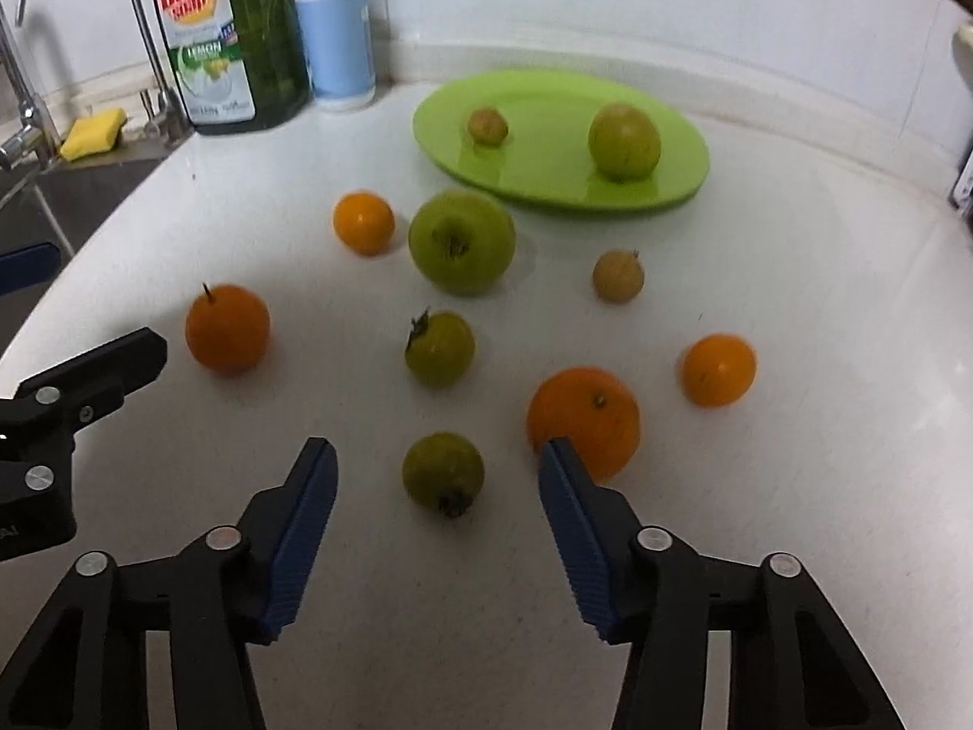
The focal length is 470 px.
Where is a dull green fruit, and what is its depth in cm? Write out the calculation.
Location: (441, 469)
Opposite edges: (407, 454), (480, 490)
Size in the image = sqrt((480 - 407)^2 + (490 - 454)^2) = 81 px
True size ≈ 2.8 cm
Depth = focal length * true size / size in the image = 470 * 2.8 / 81 = 16.2 cm
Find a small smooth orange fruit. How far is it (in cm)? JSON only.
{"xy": [722, 365], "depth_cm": 17.0}
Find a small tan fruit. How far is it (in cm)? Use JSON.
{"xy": [620, 272], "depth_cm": 21.3}
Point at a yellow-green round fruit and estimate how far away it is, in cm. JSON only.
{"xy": [624, 140], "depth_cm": 26.4}
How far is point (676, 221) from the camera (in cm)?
27.1
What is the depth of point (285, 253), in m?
0.265
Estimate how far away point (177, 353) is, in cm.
21.9
